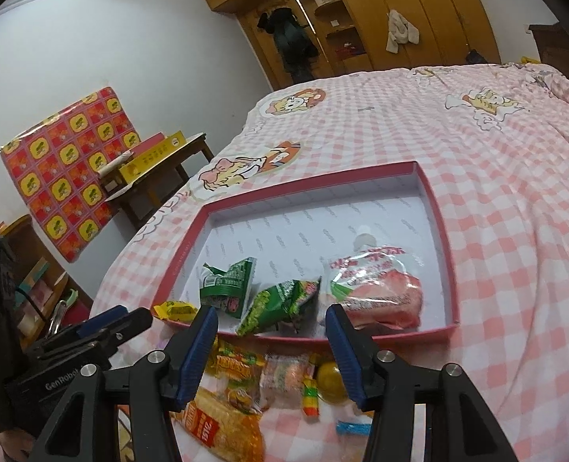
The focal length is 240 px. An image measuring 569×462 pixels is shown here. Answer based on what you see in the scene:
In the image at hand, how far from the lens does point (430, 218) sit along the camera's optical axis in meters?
0.19

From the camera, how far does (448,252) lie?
144mm

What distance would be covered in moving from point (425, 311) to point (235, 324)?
160 millimetres

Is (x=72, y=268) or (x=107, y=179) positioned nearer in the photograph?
(x=72, y=268)

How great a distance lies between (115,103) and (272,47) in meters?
2.44

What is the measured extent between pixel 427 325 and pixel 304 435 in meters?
0.11

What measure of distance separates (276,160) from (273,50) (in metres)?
3.23

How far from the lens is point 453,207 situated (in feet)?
0.65

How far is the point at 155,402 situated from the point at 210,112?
2373 millimetres

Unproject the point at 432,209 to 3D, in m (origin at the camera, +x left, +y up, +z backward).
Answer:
(-0.130, 0.021, -0.185)

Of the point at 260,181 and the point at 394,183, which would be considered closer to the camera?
the point at 394,183

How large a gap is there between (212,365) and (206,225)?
0.656 ft

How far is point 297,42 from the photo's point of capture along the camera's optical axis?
7.541ft

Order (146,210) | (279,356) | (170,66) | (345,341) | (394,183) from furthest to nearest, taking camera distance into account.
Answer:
(170,66) → (146,210) → (394,183) → (279,356) → (345,341)

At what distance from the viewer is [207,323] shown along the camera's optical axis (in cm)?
9.8

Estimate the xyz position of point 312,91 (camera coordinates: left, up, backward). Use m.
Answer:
(-0.129, 0.615, -0.939)

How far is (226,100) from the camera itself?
7.280ft

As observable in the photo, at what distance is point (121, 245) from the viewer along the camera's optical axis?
119.6cm

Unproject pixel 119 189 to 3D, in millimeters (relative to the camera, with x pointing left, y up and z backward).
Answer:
(872, 236, -1065)

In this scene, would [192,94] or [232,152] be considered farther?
[192,94]

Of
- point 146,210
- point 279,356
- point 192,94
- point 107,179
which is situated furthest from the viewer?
point 192,94

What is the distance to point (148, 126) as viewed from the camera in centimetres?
142.3

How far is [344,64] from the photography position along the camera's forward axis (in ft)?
7.67
